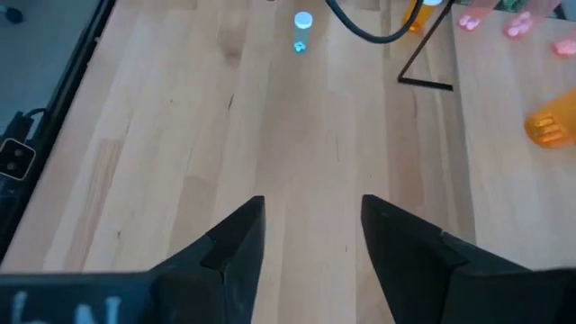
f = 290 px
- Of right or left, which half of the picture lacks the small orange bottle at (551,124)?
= left
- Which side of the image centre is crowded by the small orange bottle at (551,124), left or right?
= right
